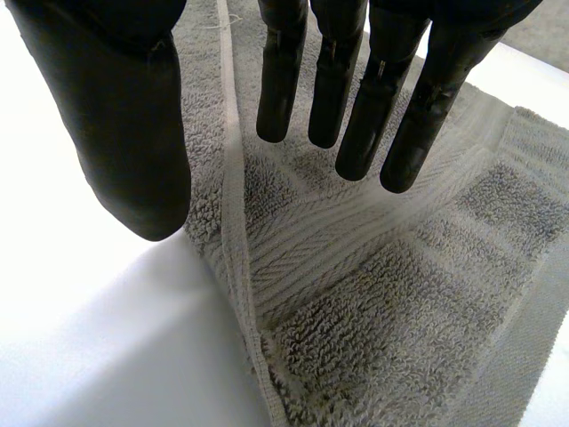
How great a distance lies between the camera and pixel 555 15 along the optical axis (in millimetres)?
578

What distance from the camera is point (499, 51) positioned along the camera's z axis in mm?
576

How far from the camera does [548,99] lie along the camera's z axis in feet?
1.46
